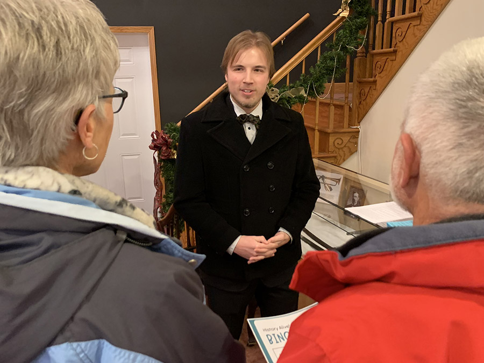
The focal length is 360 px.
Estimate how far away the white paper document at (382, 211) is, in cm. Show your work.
Opposite edges: (345, 208), (412, 217)
Actual size ≈ 33.0 cm
Size in the image = sqrt((412 - 345)^2 + (217 - 208)^2) = 68 px
Depth = focal length * actual size / size in the image = 360 * 33.0 / 68 = 174.7 cm
